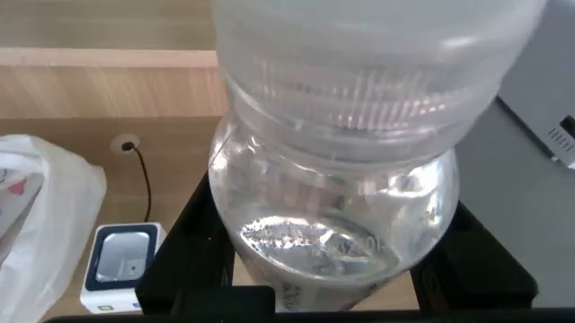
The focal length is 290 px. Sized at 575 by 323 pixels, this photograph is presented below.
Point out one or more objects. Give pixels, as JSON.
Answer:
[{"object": "clear plastic water bottle", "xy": [337, 179]}, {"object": "scanner", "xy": [121, 264]}]

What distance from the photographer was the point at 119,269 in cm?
40.7

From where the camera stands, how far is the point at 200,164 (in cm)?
58.8

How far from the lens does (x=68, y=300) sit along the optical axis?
43.4cm

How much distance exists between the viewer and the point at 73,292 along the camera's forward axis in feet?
1.441

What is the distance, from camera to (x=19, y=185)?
491mm

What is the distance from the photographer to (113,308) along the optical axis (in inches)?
16.02
